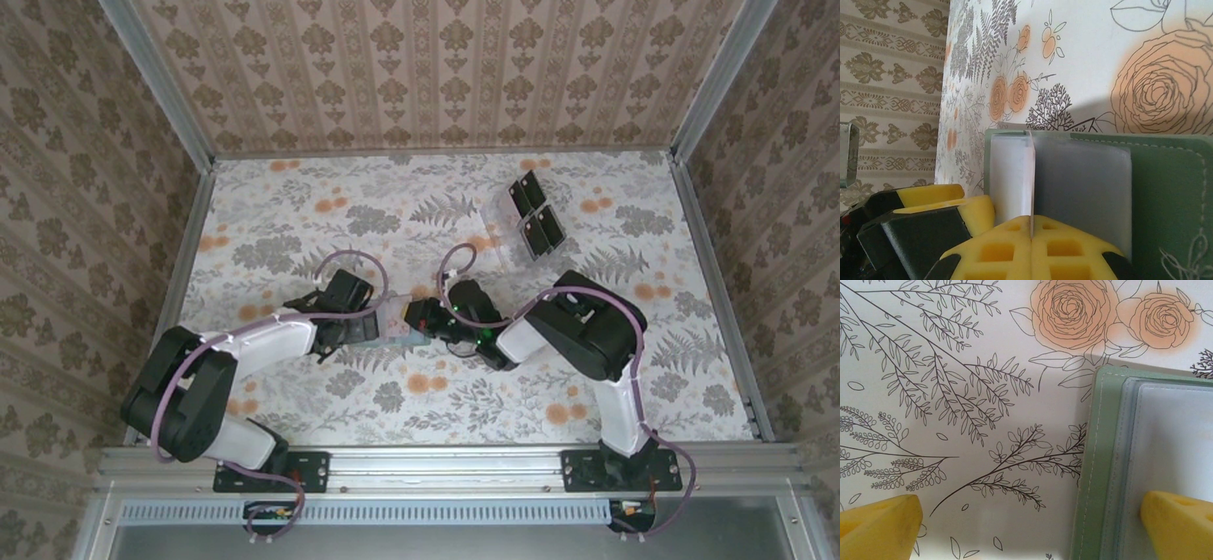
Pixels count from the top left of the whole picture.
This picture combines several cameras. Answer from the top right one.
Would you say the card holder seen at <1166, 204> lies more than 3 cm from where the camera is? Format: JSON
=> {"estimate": true}
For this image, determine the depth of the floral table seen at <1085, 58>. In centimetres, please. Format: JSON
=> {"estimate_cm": 10.6}
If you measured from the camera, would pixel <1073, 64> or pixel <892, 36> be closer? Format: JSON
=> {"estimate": "pixel <1073, 64>"}
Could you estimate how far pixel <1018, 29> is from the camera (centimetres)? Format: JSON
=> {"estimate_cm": 17.3}
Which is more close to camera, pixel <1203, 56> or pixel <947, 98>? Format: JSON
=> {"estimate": "pixel <1203, 56>"}
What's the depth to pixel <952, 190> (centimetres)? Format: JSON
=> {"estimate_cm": 23.8}
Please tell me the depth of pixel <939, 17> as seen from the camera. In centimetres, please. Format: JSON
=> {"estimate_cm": 56.5}
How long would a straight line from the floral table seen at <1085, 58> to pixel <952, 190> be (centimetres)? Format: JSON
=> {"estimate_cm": 19.3}
